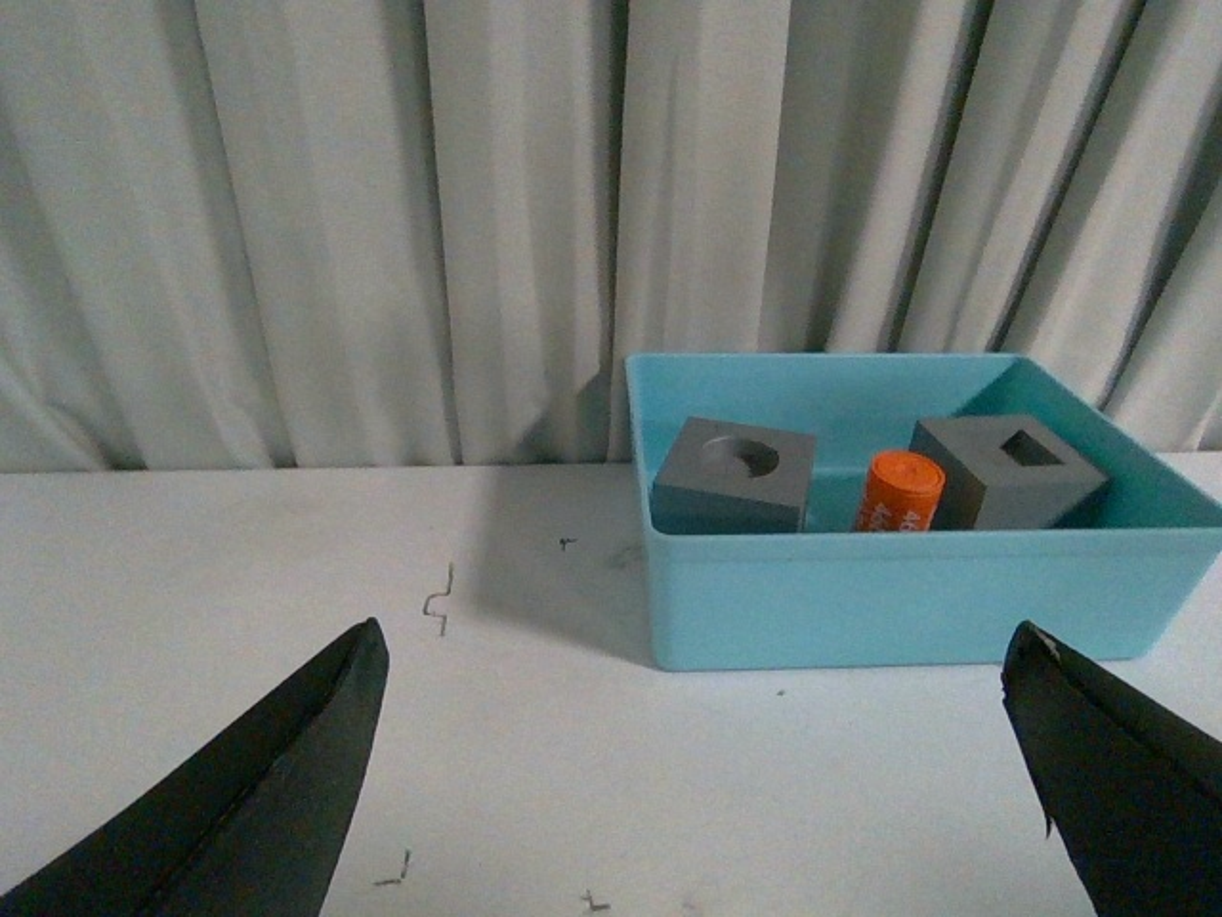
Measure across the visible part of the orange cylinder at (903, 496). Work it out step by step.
Actual size ≈ 4.1 cm
Edges: (866, 486), (936, 505)
Apparent size = √((936 − 866)² + (505 − 486)²) = 73 px
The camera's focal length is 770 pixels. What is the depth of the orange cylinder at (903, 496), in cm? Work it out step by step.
Distance = focal length × actual size ÷ apparent size = 770 × 4.1 ÷ 73 = 43.2 cm
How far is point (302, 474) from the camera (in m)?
0.62
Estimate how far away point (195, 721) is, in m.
0.41
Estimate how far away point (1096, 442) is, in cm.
50.9
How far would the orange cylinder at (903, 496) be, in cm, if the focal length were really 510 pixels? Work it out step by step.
Distance = focal length × actual size ÷ apparent size = 510 × 4.1 ÷ 73 = 28.6 cm
